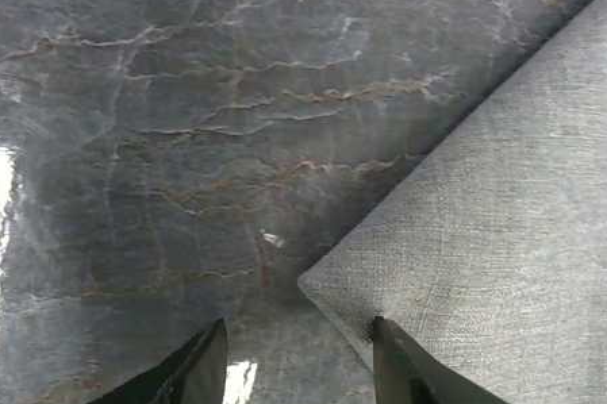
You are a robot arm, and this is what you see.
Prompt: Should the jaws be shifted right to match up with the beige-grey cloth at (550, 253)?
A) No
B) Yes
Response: B

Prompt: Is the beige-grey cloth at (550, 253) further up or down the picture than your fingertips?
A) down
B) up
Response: B

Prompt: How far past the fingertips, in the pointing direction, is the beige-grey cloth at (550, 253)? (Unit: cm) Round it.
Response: 3cm

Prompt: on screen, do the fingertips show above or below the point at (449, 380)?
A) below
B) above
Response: B

